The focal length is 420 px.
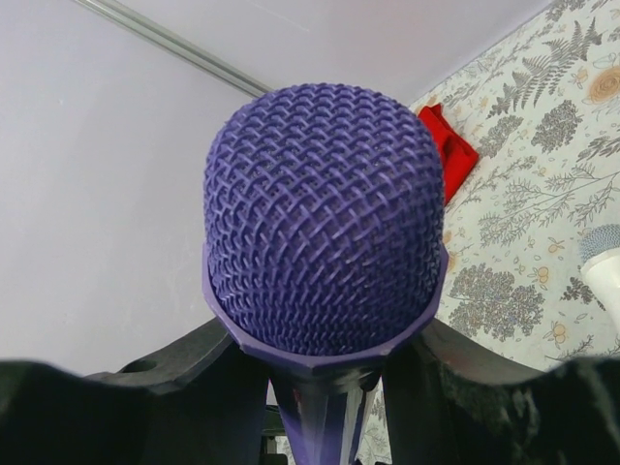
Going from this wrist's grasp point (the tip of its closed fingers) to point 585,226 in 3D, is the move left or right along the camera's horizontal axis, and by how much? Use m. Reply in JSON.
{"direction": "right", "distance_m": 0.240}

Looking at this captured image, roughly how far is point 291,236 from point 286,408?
2.65 inches

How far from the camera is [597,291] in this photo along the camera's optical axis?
292 millimetres

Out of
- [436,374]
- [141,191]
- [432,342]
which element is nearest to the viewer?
[436,374]

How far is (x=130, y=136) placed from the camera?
0.835 meters

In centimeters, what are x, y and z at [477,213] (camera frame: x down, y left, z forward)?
(-2.3, -20.4, 50.2)

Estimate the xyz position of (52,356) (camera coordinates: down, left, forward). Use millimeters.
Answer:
(211, 438, 726)

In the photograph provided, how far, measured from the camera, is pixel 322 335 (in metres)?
0.074

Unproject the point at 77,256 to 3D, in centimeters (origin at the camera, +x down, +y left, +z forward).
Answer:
(4.3, 41.7, 76.5)

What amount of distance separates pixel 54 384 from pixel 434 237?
0.059m

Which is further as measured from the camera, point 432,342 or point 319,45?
point 319,45

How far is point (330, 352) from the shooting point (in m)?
0.077

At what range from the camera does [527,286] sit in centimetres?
39.0

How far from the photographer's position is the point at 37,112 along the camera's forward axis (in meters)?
0.776

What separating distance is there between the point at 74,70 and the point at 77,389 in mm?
941

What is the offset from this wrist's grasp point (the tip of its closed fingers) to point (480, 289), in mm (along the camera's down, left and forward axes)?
(42, -180, 298)

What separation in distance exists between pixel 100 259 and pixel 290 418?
0.760m

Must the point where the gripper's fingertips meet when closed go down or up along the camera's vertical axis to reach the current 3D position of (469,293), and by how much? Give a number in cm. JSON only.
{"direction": "down", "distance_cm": 4.7}

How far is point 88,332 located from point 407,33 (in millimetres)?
751

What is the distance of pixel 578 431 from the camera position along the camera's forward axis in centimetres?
3.1

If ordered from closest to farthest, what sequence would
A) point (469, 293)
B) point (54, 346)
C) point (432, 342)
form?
point (432, 342), point (469, 293), point (54, 346)

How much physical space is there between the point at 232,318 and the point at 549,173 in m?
0.436

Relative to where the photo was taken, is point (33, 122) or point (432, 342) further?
point (33, 122)

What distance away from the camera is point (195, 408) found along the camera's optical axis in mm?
59

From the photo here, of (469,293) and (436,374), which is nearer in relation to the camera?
(436,374)

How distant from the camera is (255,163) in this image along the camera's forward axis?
0.068 metres

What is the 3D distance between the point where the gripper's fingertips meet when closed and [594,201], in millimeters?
331
